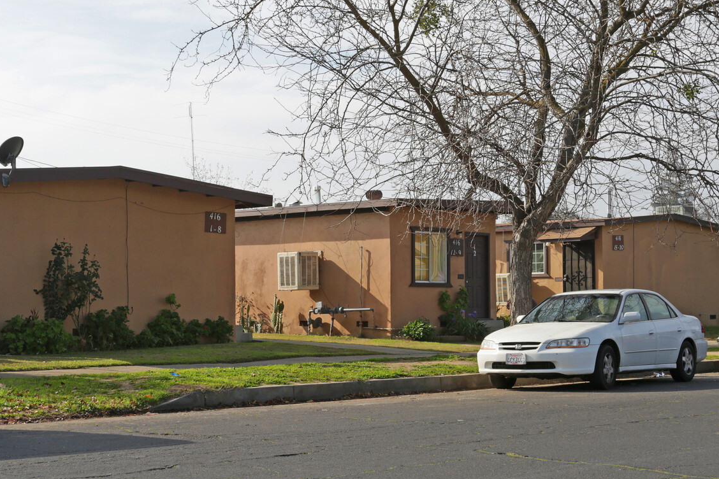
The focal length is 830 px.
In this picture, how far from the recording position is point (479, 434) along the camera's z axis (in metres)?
7.65

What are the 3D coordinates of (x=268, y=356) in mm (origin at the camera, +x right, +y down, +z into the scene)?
(-1616, 2068, 14682)

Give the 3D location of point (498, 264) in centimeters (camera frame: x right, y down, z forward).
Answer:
(472, 84, 2815)

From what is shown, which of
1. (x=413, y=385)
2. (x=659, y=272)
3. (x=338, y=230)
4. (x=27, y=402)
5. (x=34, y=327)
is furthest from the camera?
(x=659, y=272)

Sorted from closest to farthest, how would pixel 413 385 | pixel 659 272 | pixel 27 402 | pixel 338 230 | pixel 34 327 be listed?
pixel 27 402, pixel 413 385, pixel 34 327, pixel 338 230, pixel 659 272

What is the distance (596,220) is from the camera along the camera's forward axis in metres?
25.8

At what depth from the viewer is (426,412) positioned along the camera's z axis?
9358mm

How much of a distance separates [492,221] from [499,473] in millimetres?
17594

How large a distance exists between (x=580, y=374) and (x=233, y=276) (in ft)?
32.0

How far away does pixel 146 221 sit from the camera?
17.3m

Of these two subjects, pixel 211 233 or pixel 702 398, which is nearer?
pixel 702 398

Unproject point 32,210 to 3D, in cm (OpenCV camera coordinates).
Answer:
(-602, -53, 1537)

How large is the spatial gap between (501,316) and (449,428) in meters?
16.7

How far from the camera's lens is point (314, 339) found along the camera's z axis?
66.6ft

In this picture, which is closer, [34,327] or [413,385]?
[413,385]

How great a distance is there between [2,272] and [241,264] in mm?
10053

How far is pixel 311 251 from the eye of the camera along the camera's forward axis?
2257 cm

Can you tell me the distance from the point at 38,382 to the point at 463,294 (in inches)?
533

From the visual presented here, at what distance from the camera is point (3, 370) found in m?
11.8

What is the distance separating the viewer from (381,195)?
1615 centimetres

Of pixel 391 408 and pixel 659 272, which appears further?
pixel 659 272

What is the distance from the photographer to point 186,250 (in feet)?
59.3

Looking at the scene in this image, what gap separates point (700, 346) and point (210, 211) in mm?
10600
